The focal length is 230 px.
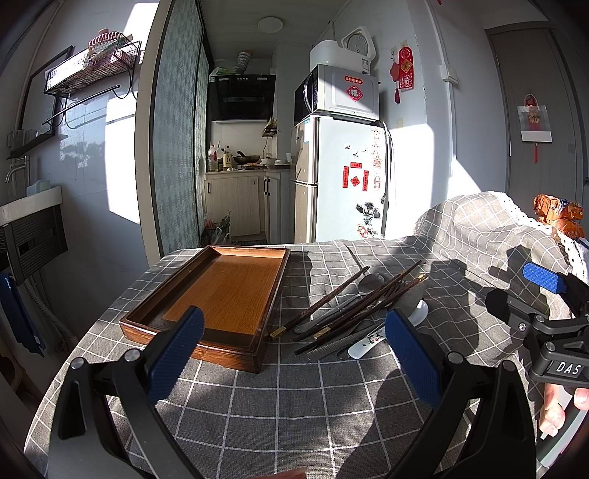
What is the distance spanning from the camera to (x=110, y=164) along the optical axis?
0.53 m

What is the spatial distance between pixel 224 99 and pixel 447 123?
2.27m

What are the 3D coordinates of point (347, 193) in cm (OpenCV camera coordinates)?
(24.7, -22.8, 98.6)

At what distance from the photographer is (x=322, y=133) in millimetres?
876

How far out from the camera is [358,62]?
83.2cm

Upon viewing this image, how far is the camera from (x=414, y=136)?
820mm

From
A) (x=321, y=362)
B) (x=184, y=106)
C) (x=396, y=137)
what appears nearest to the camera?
(x=321, y=362)

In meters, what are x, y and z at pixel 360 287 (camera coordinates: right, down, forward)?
(0.106, 0.069, 0.341)

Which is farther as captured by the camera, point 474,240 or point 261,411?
point 474,240

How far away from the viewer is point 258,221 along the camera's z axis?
2.26 m

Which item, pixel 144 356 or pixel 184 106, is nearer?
pixel 144 356

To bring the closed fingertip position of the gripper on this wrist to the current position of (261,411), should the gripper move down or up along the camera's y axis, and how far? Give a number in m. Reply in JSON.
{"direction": "down", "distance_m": 0.104}

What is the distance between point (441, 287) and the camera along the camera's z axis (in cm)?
33.0

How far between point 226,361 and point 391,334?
16.0cm

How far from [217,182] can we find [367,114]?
1580 millimetres

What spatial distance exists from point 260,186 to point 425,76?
5.748ft

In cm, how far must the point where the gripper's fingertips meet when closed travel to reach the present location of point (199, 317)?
5.5

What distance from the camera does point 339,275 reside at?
0.39 meters

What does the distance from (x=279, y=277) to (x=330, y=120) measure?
31.81 inches

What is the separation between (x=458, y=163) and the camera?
795 millimetres

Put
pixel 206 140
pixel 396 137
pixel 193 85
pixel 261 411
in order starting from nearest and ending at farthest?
pixel 261 411 → pixel 396 137 → pixel 193 85 → pixel 206 140

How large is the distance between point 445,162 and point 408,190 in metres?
0.23

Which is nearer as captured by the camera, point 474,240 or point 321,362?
point 321,362

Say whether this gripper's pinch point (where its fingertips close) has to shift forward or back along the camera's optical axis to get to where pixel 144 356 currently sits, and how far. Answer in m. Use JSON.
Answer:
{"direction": "back", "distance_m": 0.069}

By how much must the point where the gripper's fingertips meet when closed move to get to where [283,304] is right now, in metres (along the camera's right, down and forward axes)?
(-0.013, 0.049, 0.178)

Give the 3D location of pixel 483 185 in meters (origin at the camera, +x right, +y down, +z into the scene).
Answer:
(1.024, -0.315, 0.863)

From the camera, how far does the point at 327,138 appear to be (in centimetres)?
88.7
